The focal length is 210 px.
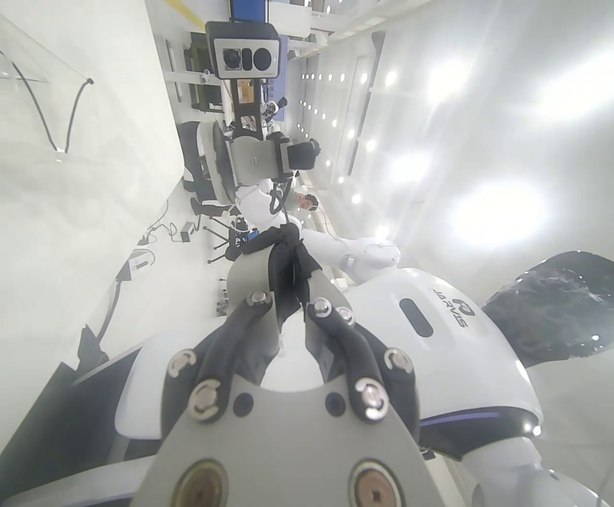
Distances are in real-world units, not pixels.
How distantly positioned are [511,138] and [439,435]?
407.9 centimetres

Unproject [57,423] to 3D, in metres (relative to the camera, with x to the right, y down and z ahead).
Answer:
(-0.519, 0.373, 0.466)

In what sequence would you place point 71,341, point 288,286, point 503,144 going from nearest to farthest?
point 288,286
point 71,341
point 503,144

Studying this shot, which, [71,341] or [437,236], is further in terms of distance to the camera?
[437,236]

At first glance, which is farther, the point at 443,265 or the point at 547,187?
the point at 443,265

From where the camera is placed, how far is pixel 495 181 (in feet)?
10.00

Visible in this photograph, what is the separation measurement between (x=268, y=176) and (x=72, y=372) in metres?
0.76

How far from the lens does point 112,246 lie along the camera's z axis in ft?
1.08

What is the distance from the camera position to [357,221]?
18.863 feet

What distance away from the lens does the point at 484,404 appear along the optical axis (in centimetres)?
27.2

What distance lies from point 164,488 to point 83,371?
0.87m

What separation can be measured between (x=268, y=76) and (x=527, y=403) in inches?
20.09

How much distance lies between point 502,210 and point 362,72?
4.43 metres

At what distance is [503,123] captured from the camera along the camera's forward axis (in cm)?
290.2

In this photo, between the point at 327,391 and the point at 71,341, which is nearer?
the point at 327,391

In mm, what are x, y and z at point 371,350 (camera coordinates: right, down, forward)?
(26, 34, 75)

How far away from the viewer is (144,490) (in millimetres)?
44

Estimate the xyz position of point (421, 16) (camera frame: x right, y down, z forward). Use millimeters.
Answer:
(2229, -4155, 3784)

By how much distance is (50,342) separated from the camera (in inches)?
9.14

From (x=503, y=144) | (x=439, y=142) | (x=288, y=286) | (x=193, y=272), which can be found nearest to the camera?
(x=288, y=286)

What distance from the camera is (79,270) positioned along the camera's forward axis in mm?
272

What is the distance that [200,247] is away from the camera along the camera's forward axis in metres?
2.86

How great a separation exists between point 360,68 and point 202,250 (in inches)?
223.74
